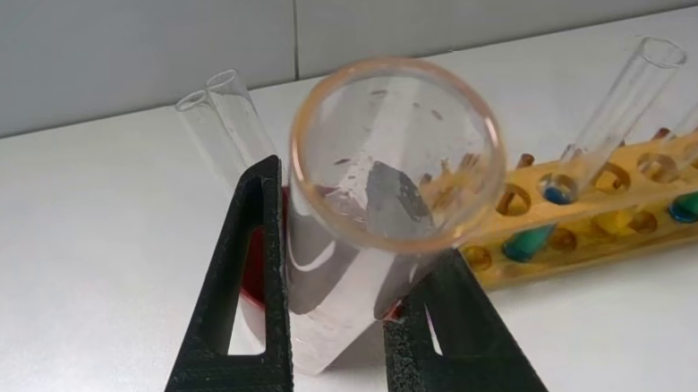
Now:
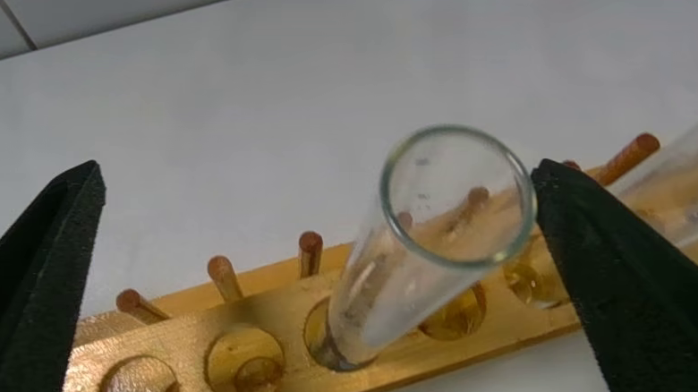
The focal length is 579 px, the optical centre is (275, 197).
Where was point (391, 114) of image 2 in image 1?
[535, 125]
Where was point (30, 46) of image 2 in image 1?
[295, 77]
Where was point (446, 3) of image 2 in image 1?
[563, 64]
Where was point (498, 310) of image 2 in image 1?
[637, 183]
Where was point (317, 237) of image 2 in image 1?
[530, 156]
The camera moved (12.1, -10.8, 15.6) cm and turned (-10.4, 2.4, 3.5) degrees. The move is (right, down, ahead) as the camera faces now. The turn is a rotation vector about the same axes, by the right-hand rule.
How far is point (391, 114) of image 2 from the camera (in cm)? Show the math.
Same point in image 1: (535, 125)
Lens distortion: small
With the camera's turn undone = (535, 125) rotated by (10.4, -2.4, -3.5) degrees = (508, 1)
Disparity in x = 508 - 391 = 117 px
Pixels from centre = 508 - 275 = 233 px
Depth = (focal length * move right - pixels from centre * move ahead) / disparity = (579 * 12.1 - 233 * 15.6) / 117 = (7005.9 - 3634.8) / 117 = 3371.1 / 117 = 28.8 cm
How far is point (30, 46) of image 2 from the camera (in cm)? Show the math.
Same point in image 1: (295, 77)
Lens distortion: small
With the camera's turn undone = (295, 77) rotated by (10.4, -2.4, -3.5) degrees = (260, -38)
Disparity in x = 260 - 30 = 230 px
Pixels from centre = 260 - 275 = -15 px
Depth = (focal length * move right - pixels from centre * move ahead) / disparity = (579 * 12.1 - (-15) * 15.6) / 230 = (7005.9 - (-234)) / 230 = 7239.9 / 230 = 31.5 cm
